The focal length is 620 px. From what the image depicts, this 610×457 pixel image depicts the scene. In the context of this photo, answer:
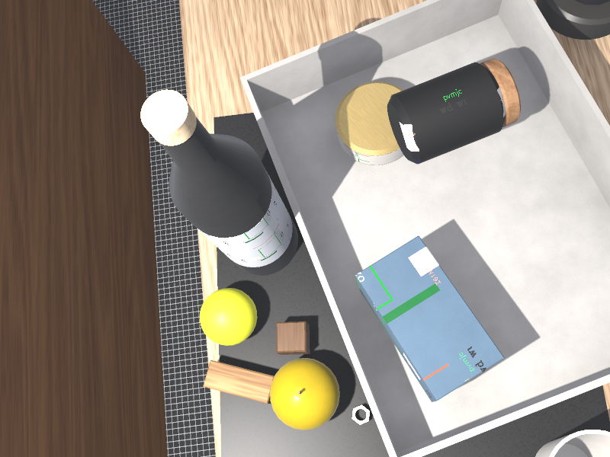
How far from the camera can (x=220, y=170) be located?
44.0 centimetres

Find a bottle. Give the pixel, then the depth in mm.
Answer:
(222,187), 448 mm

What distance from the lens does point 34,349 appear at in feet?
3.038

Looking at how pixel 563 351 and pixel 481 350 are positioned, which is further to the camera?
pixel 563 351

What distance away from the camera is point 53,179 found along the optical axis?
3.513 feet

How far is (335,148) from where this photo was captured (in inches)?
26.69

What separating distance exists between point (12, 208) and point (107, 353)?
0.365 m

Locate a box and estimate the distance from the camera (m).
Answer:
[427,319], 0.536 m

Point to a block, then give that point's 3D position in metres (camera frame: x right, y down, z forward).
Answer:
[293, 337], at (-0.011, 0.106, 0.600)

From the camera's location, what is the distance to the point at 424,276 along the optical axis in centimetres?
54.6

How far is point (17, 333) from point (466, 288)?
0.641 metres

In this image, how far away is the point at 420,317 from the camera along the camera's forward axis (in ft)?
1.761

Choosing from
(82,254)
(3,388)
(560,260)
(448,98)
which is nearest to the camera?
(448,98)

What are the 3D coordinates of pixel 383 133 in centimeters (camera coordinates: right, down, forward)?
(8.1, -9.8, 63.7)

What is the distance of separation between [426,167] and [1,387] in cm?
63.0

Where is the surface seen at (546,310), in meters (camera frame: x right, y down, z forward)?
(0.234, 0.079, 0.600)

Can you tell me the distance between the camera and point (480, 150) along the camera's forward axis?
2.148 feet

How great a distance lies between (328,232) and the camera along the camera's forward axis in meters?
0.652

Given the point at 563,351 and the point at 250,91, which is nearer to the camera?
the point at 563,351

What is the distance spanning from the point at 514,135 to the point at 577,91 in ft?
0.269
